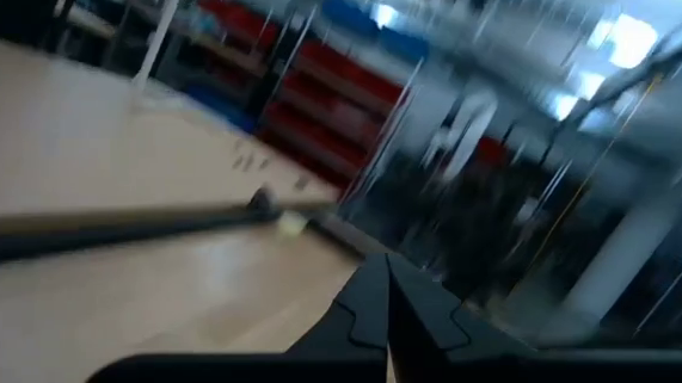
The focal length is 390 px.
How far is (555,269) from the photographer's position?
12.512ft

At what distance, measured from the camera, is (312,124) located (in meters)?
3.748

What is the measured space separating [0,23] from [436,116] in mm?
3232

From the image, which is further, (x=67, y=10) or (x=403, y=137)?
(x=403, y=137)

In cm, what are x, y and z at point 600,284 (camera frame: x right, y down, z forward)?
(260.9, 93.8, 377.5)

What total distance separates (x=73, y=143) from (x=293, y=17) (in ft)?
11.511

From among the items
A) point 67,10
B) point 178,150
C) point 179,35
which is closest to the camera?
point 178,150

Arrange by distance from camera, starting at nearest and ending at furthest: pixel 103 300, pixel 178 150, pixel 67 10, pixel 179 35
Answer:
pixel 103 300, pixel 178 150, pixel 67 10, pixel 179 35

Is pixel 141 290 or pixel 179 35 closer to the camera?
pixel 141 290

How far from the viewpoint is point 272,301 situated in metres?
0.487

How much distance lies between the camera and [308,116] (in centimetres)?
375.1

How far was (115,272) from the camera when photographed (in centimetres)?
38.5

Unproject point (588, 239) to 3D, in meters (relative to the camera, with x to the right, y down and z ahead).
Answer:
(2.467, 0.477, 3.764)

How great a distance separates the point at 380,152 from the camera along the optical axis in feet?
12.255

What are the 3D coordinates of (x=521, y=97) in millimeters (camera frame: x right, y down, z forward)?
(1712, -894, 3649)

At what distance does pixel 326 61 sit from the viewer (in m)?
3.714

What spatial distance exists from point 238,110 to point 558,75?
3044 mm

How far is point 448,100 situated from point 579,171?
4.815ft

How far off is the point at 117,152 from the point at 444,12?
3586mm

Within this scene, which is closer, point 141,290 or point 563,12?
point 141,290

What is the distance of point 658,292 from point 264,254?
457.7cm

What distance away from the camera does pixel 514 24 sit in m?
3.544

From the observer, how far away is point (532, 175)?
3.736 meters
